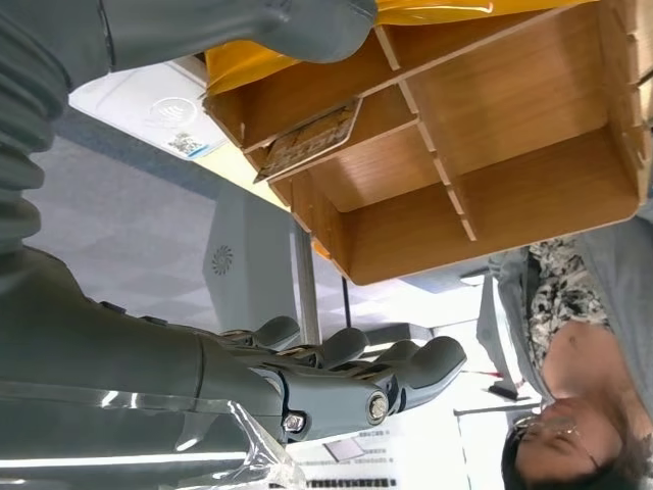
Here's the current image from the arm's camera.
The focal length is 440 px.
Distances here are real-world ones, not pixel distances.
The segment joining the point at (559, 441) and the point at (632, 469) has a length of 11.2 cm.
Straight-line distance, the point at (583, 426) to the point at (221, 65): 76.0 cm.
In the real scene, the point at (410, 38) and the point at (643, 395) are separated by 78.8 cm, point to point.
